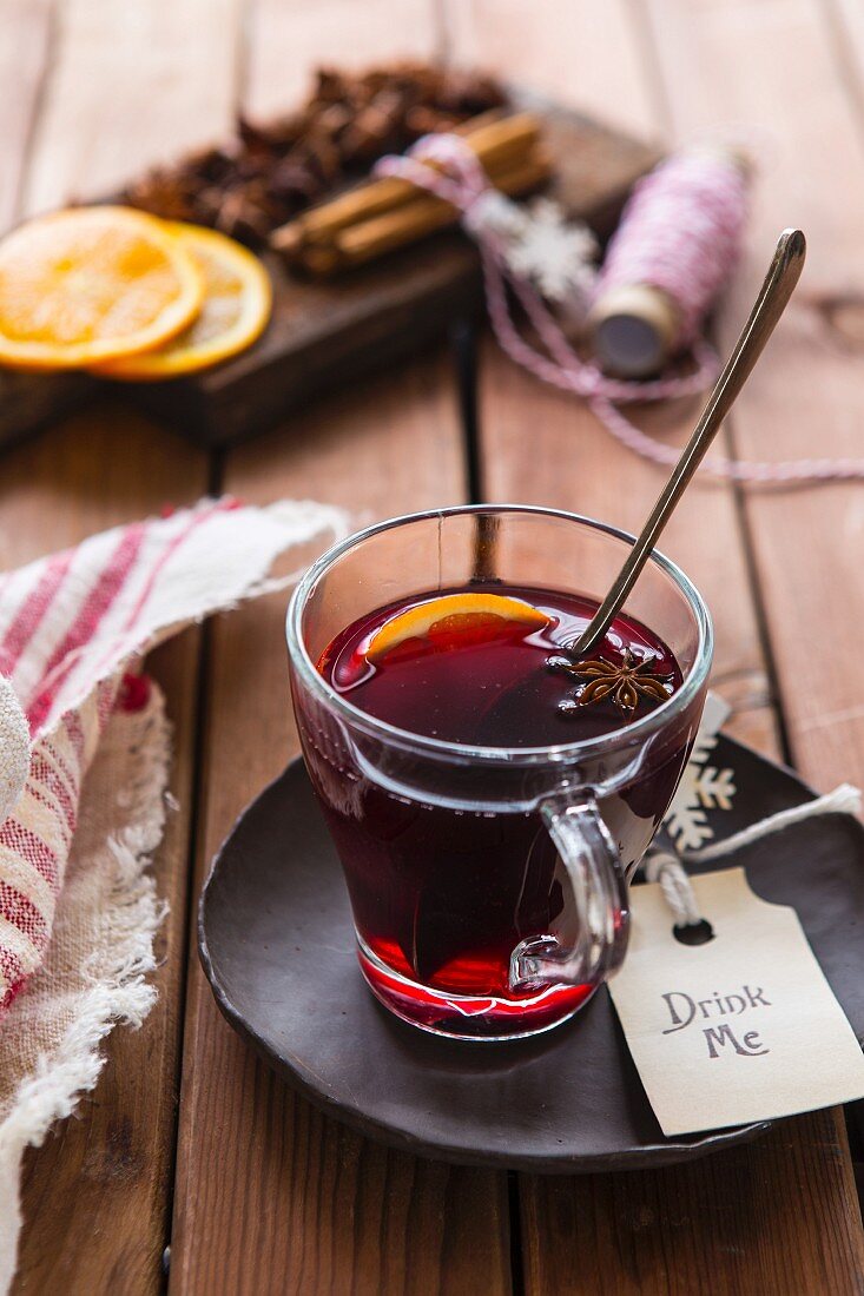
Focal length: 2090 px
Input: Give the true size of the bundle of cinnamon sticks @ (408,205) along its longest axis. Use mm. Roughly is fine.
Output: 85 millimeters
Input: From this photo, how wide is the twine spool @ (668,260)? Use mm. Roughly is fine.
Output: 36 millimeters
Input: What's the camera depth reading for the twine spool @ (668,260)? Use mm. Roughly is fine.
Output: 613 millimeters
